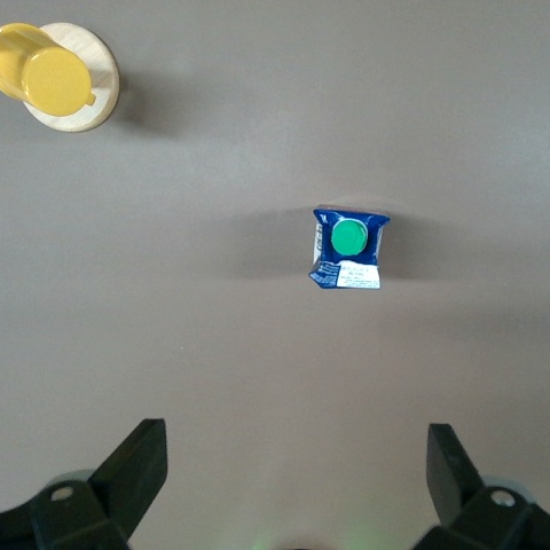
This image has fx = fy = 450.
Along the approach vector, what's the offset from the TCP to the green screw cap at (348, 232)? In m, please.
0.234 meters.
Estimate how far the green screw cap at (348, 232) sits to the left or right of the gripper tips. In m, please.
Right 0.030 meters.
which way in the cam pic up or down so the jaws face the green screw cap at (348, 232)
Up.
